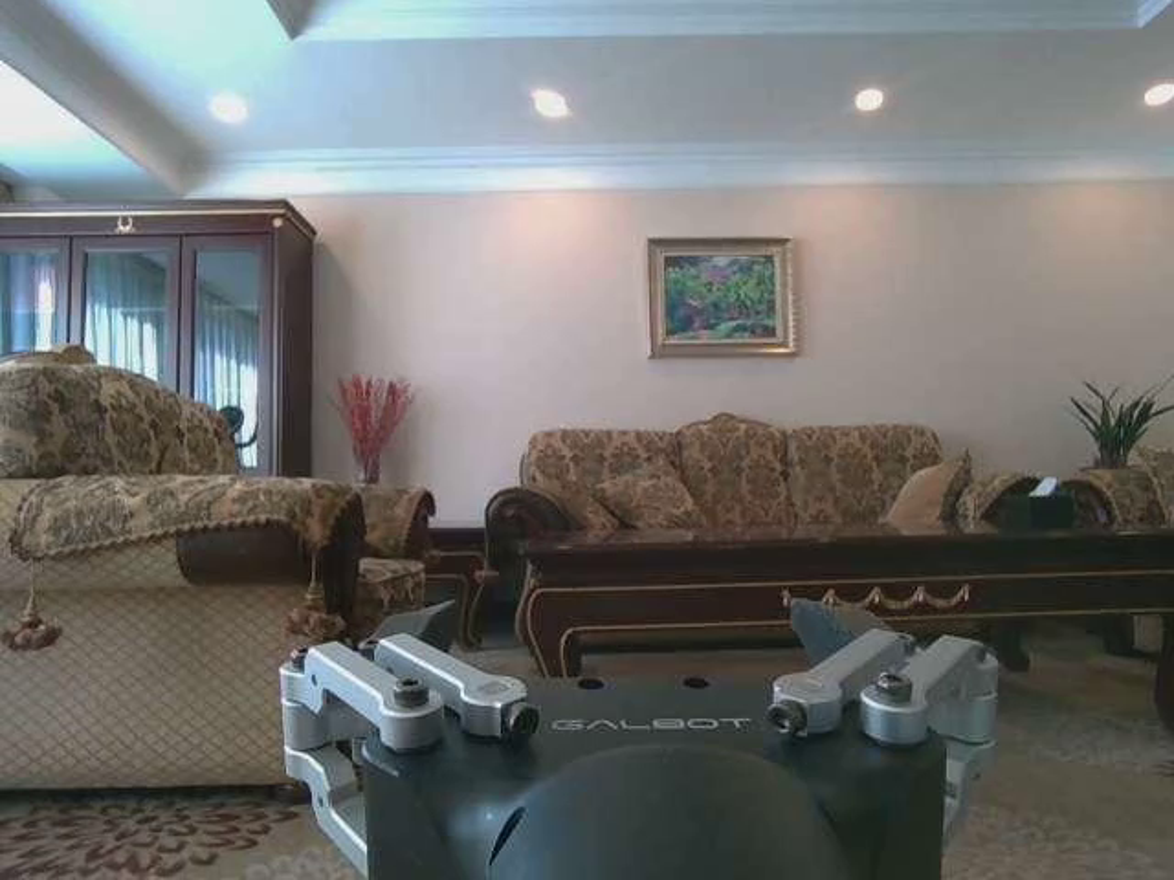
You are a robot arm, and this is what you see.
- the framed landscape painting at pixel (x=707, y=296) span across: 76.5 cm.
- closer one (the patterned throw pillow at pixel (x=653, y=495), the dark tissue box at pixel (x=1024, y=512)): The dark tissue box.
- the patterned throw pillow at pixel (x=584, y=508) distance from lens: 299.9 cm.
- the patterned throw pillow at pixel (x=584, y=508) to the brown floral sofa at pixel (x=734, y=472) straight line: 88.1 cm.
